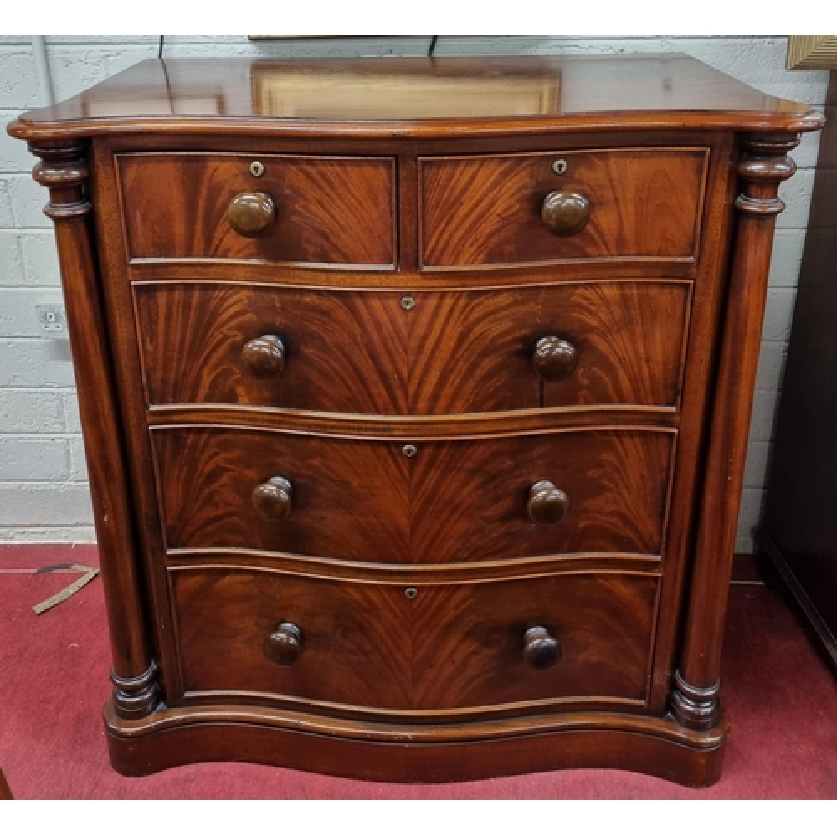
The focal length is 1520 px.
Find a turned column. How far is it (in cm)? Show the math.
Location: (732, 426)
Opposite edges: (692, 727), (767, 134)
Apparent size = √((767 - 692)² + (727 - 134)²) = 598 px
True size ≈ 97.4 cm
Depth = focal length × true size / apparent size = 1520 × 97.4 / 598 = 247.6 cm
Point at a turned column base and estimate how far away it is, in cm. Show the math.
Location: (695, 705)
Opposite edges: (675, 687), (717, 724)
Apparent size = √((717 - 675)² + (724 - 687)²) = 56 px
True size ≈ 9.8 cm
Depth = focal length × true size / apparent size = 1520 × 9.8 / 56 = 266.0 cm
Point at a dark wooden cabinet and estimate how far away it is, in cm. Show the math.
Location: (419, 404)
Opposite edges: (399, 62), (439, 779)
Apparent size = √((439 - 399)² + (779 - 62)²) = 718 px
True size ≈ 117.2 cm
Depth = focal length × true size / apparent size = 1520 × 117.2 / 718 = 248.1 cm
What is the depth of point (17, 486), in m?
3.423
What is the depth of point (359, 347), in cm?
240.9
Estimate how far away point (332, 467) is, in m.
2.509
